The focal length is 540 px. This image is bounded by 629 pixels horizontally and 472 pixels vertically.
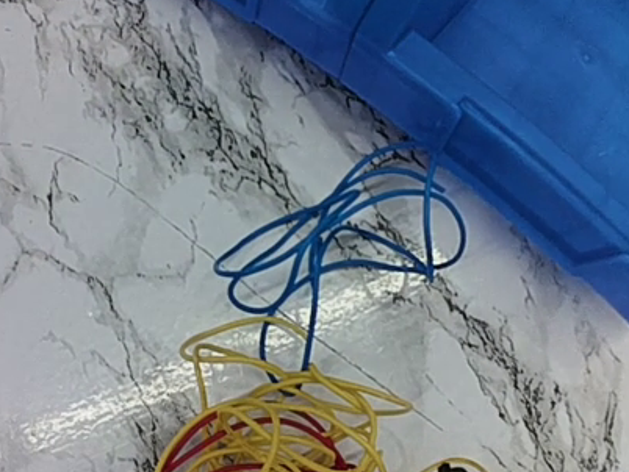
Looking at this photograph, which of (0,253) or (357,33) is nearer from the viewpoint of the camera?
(357,33)

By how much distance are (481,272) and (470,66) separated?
9.0 cm

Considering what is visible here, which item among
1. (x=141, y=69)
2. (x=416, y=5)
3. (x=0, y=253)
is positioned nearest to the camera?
(x=416, y=5)

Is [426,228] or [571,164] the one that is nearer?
[571,164]

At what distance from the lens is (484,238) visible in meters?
0.21

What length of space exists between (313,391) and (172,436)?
5.2 centimetres

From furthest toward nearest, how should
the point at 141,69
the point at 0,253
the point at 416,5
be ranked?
the point at 141,69 > the point at 0,253 > the point at 416,5

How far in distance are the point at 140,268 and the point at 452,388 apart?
12.3 cm

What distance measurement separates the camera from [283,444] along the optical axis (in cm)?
16.4

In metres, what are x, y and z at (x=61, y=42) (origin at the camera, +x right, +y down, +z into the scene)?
(-0.109, -0.084, 0.207)

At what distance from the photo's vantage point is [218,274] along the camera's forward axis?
0.627 ft

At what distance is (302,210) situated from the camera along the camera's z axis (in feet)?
0.66

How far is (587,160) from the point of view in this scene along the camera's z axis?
21.9cm

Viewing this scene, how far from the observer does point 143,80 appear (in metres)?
0.21

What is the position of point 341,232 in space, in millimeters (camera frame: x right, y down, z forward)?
(10, -1, 200)

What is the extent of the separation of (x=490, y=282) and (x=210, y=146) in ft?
0.40

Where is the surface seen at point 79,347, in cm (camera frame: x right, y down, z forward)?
(-8.4, 4.0, 17.8)

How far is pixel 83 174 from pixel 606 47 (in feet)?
0.83

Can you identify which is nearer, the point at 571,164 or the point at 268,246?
the point at 571,164

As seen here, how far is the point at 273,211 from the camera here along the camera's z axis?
0.20 metres

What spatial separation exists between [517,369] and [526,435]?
2.7 cm

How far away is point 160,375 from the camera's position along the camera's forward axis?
0.590 feet

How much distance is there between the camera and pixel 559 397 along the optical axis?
195 millimetres
